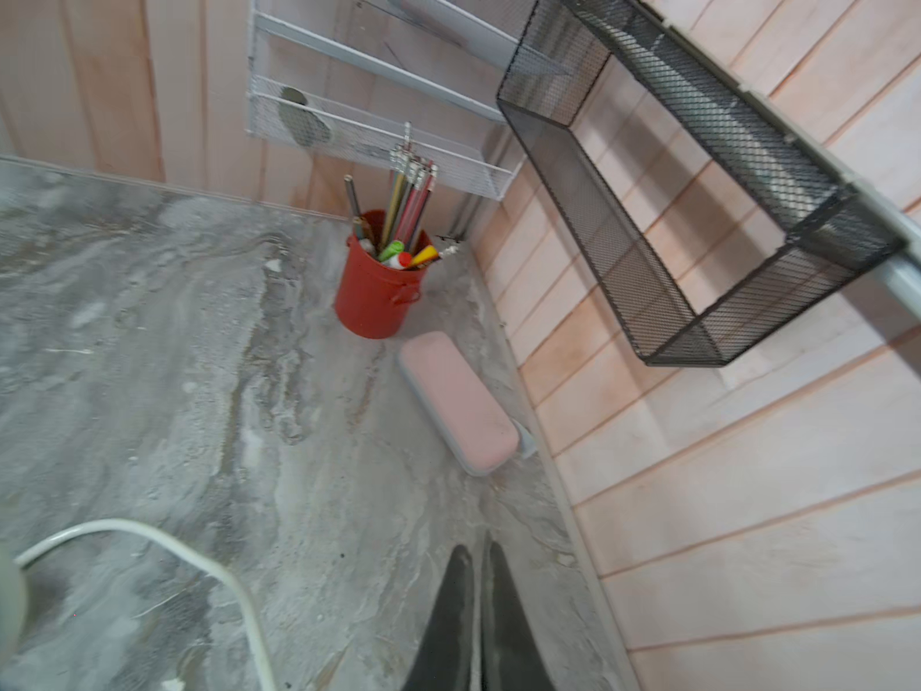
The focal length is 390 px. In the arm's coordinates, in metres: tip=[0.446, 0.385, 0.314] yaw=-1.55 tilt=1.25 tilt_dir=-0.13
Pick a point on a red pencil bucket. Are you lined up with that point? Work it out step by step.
Red pencil bucket: at (380, 292)
Spot straight below the gripper: (313, 679)
Offset right in the picture: about -0.030 m, after correcting for the viewing angle (in raw pixels, the point is right of the landing spot)
Offset up in the picture: about 0.308 m
Picture right, in the arm's axes = (cos(yaw), sin(yaw)) = (cos(-1.55), sin(-1.55)) = (0.021, -1.000)
Picture up, in the arm's axes = (-sin(yaw), cos(yaw)) = (1.000, 0.021)
Move = offset right * picture right + offset up * picture up = -0.030 * (0.021, -1.000) + 0.308 * (1.000, 0.021) = (0.307, 0.036) m
Goal = tip + move = (0.446, 0.385) + (0.307, 0.036) = (0.753, 0.421) m
Distance to move = sqrt(0.307^2 + 0.036^2) = 0.309 m
Lined up (within 0.02 m)? 0.309 >= 0.02, so no
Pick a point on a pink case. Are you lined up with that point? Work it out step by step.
Pink case: at (473, 420)
Spot straight below the gripper: (313, 679)
Offset right in the picture: about 0.104 m
Offset up in the picture: about 0.215 m
Picture right, in the arm's axes = (cos(yaw), sin(yaw)) = (cos(-1.55), sin(-1.55)) = (0.021, -1.000)
Picture up, in the arm's axes = (-sin(yaw), cos(yaw)) = (1.000, 0.021)
Move = offset right * picture right + offset up * picture up = 0.104 * (0.021, -1.000) + 0.215 * (1.000, 0.021) = (0.217, -0.099) m
Goal = tip + move = (0.446, 0.385) + (0.217, -0.099) = (0.663, 0.286) m
Distance to move = sqrt(0.217^2 + (-0.099)^2) = 0.239 m
Lined up (within 0.02 m)? 0.239 >= 0.02, so no
